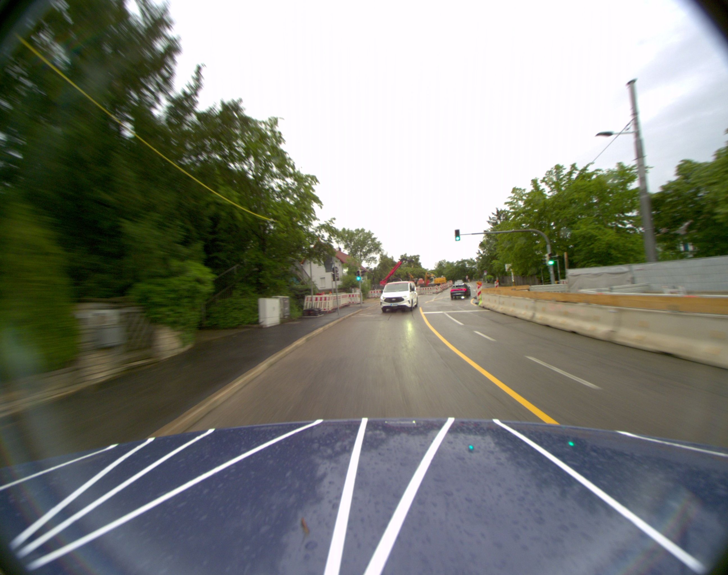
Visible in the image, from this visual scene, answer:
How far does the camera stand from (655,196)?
39.9ft

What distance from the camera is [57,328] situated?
12.8 ft

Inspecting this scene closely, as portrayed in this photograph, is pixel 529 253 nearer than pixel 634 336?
No

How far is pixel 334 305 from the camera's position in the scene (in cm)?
1926

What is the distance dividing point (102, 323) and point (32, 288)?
1040mm

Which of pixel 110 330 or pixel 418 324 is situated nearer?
pixel 110 330

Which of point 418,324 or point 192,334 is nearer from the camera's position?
point 192,334

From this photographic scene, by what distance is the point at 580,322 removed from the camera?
721cm

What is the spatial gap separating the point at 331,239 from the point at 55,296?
11416 mm

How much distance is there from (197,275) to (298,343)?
3.21 m

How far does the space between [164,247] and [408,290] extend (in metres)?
13.4

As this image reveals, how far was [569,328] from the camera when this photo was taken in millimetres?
7496

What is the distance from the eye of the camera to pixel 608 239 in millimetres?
17226

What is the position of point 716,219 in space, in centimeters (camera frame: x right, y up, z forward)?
(1544, 310, 1125)

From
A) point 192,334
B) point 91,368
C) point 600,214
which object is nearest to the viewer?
point 91,368

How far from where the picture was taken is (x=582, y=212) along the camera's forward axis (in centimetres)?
2026

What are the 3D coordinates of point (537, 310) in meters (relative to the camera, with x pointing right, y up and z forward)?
(6.34, -0.75, 9.41)

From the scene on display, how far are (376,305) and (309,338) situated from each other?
1459 centimetres

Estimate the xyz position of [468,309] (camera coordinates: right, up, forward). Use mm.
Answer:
(5914, -1119, 14703)

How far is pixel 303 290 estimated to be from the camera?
16824 millimetres

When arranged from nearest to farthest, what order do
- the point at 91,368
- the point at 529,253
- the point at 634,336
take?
the point at 91,368 → the point at 634,336 → the point at 529,253

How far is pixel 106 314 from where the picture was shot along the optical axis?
464 centimetres

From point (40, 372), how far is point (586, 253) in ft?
90.0
